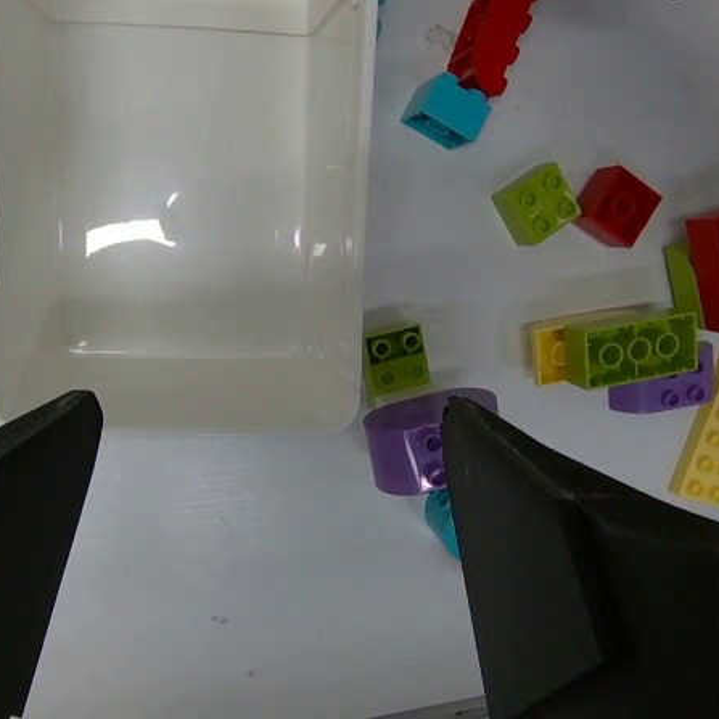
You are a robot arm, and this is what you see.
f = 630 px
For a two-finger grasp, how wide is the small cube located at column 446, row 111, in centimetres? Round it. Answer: 4 centimetres
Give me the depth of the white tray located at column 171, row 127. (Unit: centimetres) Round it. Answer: 31 centimetres
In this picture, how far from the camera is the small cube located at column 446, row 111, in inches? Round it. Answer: 12 inches
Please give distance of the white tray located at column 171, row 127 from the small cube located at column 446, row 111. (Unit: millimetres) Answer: 133 millimetres
